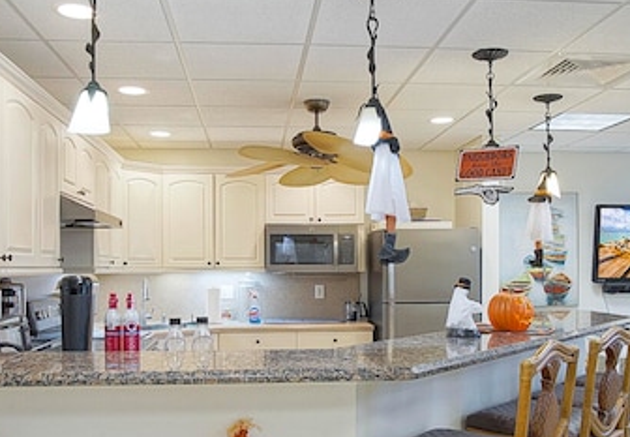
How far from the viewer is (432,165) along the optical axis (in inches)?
233

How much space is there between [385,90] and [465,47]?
2.54 ft

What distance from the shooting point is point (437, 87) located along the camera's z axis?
396 centimetres

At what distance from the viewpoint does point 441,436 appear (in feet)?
7.43

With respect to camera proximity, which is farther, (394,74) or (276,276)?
(276,276)

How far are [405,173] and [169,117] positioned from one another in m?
2.09

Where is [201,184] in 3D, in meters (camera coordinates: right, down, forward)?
(-0.98, -0.28, 5.44)

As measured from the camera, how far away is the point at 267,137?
5.35m

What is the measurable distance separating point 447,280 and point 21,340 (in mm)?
3299

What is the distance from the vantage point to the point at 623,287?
6.00 meters

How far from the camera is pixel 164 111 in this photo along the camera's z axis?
4.43 meters

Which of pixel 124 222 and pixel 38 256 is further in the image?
pixel 124 222

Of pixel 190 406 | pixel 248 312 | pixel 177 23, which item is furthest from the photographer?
pixel 248 312

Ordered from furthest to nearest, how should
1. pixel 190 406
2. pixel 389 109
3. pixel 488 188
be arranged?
pixel 389 109
pixel 488 188
pixel 190 406

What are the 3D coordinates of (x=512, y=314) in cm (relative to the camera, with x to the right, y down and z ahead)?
(97, 48, 314)

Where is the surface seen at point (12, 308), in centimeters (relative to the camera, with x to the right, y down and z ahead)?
(-167, 50, 338)

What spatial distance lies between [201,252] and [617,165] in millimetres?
3979

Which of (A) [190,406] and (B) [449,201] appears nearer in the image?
(A) [190,406]

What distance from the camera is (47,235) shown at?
3205mm

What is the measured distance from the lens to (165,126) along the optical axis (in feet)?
16.0

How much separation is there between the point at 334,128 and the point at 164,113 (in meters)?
1.33

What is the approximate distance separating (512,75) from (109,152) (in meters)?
2.85

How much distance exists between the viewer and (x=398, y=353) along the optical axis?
2.24m
